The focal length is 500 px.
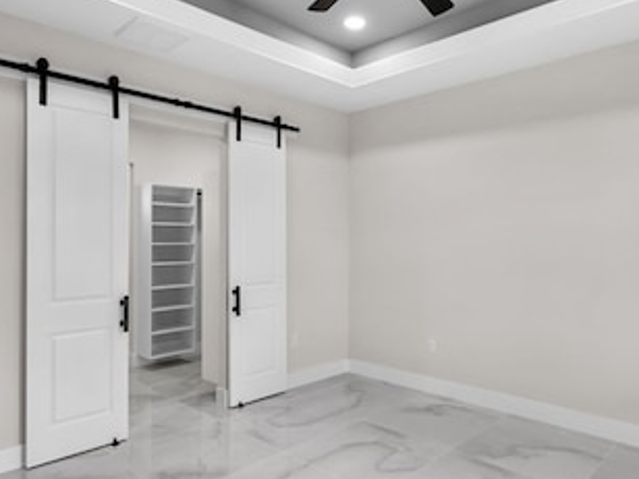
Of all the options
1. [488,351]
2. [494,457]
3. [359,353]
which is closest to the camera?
[494,457]

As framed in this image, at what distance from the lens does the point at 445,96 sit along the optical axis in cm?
452

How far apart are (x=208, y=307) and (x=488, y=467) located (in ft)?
9.44

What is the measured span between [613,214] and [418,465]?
2.20m

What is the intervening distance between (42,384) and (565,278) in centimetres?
368

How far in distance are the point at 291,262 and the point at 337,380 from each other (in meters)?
1.30

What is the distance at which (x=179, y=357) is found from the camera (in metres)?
6.32

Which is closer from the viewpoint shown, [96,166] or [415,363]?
[96,166]

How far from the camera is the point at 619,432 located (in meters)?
3.41

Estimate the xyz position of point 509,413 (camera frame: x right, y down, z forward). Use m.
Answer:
(1.56, 1.42, 4.00)

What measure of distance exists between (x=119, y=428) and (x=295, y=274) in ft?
6.59

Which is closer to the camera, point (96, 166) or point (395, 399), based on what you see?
point (96, 166)

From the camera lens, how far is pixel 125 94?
3666 millimetres

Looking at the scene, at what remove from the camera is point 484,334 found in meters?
4.20

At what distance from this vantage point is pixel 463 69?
4004 mm

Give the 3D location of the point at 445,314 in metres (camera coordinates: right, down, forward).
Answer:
(1.16, 0.68, 4.49)

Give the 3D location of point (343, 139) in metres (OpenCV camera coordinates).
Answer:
(0.28, -1.07, 5.36)

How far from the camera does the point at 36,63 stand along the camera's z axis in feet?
10.8

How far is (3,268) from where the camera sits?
3.20m

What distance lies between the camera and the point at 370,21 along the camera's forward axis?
4.04 metres

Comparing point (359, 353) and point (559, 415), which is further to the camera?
point (359, 353)

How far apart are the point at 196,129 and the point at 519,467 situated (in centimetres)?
344

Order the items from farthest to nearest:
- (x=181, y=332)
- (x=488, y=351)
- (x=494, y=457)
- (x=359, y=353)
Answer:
(x=181, y=332) → (x=359, y=353) → (x=488, y=351) → (x=494, y=457)
